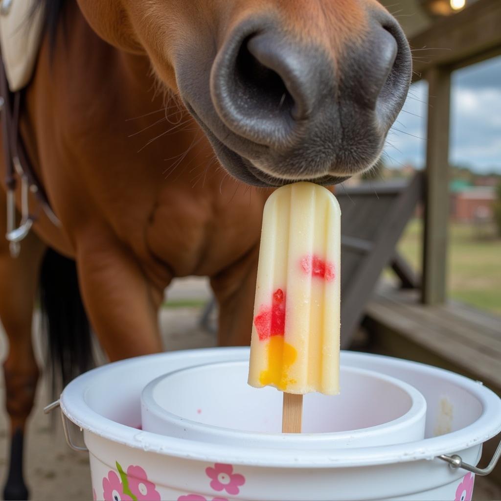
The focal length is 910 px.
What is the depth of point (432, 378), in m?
0.664
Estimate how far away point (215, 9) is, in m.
0.583
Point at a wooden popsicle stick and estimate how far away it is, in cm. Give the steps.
Position in the image: (292, 413)
Edges: (291, 433), (293, 393)
Size in pixels = √((293 − 291)² + (433 − 393)²) = 40 px
Real size ≈ 2.6 cm
Distance = focal length × real size / size in pixels = 910 × 2.6 / 40 = 59.1 cm
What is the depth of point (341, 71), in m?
0.513
